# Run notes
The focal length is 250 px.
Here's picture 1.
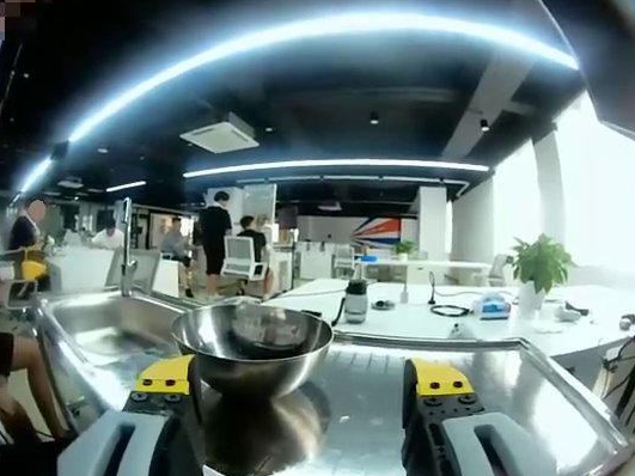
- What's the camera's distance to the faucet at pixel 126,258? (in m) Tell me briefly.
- 0.66 meters, roughly.
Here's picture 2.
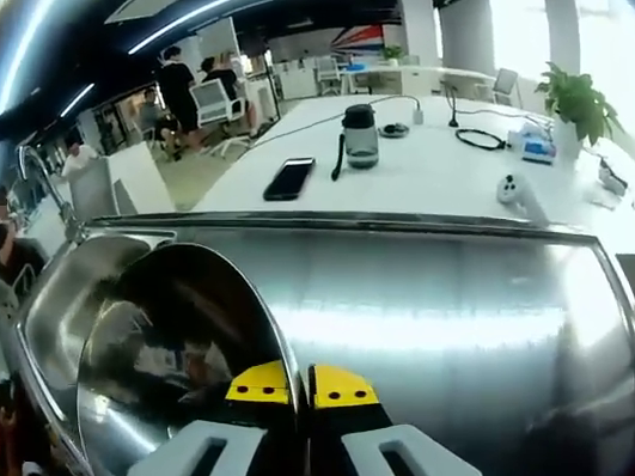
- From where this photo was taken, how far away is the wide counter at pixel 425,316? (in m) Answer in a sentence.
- The wide counter at pixel 425,316 sits about 0.21 meters away.
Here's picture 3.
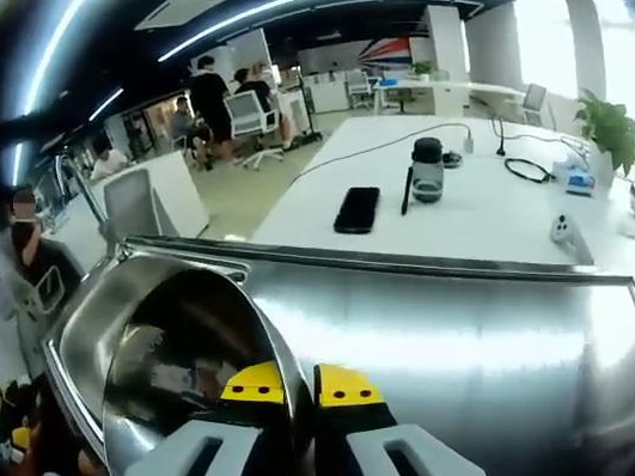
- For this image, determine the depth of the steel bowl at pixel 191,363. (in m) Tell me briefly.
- Roughly 0.16 meters from the viewpoint.
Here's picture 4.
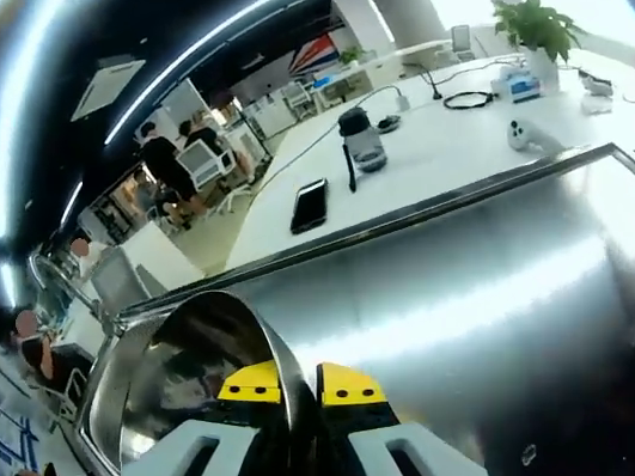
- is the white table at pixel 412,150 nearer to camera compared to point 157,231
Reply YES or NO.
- YES
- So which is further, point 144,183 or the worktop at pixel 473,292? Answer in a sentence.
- I'd go with point 144,183.
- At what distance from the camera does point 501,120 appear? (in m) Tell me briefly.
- Estimated at 0.42 meters.
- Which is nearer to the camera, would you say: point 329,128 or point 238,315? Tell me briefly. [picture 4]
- Point 238,315, I think.
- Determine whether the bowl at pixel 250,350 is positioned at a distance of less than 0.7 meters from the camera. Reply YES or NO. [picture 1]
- YES
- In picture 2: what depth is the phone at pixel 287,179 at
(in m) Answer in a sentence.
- Its depth is about 0.52 meters.
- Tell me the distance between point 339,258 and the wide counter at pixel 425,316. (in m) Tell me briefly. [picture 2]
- Around 0.11 meters, point to point.
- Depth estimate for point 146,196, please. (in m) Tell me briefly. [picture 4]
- Close to 3.37 meters.
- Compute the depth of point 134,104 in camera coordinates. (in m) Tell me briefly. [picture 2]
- 3.47 meters, roughly.
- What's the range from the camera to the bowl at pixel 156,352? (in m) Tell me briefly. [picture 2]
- Close to 0.16 meters.
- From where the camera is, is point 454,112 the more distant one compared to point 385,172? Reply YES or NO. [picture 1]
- NO
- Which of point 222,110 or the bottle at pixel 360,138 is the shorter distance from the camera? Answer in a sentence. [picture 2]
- The bottle at pixel 360,138 is nearer.
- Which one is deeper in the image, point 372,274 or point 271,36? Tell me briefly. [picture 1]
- point 372,274
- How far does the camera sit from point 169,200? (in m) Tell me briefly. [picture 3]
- 1.72 meters or so.
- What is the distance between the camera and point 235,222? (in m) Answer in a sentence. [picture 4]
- It's 2.74 meters away.
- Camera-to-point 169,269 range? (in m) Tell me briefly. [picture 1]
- Approximately 2.01 meters.
